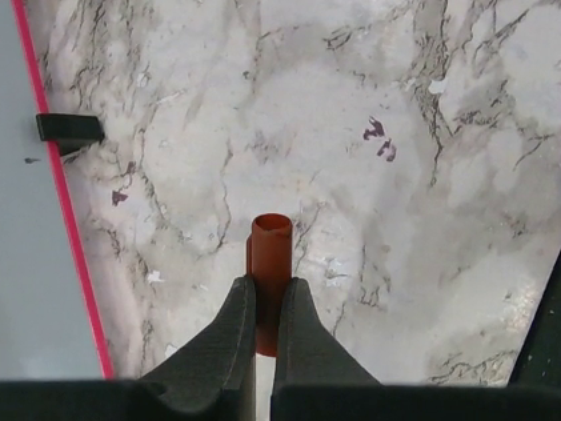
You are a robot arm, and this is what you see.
Please tell me the depth of point (x=407, y=417) as seen from the camera. A rough figure will do. Tell me briefly.
=> The camera is 3 centimeters from point (x=407, y=417).
Please tell me the depth of point (x=464, y=341) as seen from the camera. A rough figure will do. Tell me briefly.
=> The camera is 23 centimeters from point (x=464, y=341).
Please tell me the depth of point (x=27, y=344) as seen from the camera. A rough figure will do. Tell me briefly.
=> The camera is 23 centimeters from point (x=27, y=344).
